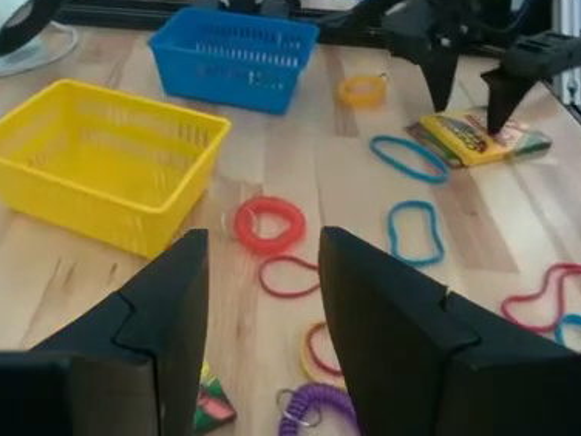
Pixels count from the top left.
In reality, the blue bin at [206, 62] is 147 mm wide.
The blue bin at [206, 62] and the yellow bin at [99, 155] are 135 mm apart.
